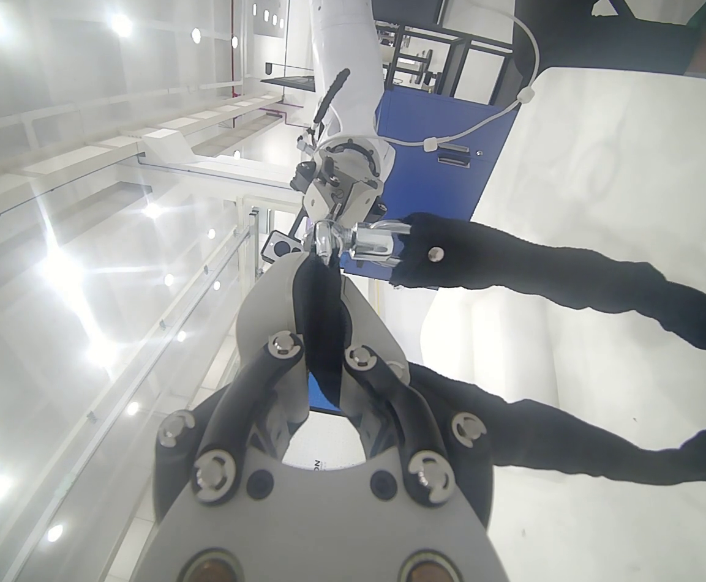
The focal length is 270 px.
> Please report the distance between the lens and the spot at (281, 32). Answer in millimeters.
The spot at (281, 32) sits about 4774 mm away.
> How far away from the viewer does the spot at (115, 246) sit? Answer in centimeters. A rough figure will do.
Close to 272 cm.
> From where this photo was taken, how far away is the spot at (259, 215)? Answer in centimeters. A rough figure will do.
The spot at (259, 215) sits about 512 cm away.
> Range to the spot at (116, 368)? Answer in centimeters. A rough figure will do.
Depth: 305 cm.
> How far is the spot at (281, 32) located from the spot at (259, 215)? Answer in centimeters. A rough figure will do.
That's roughly 340 cm.
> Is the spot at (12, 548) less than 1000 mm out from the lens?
Nope.
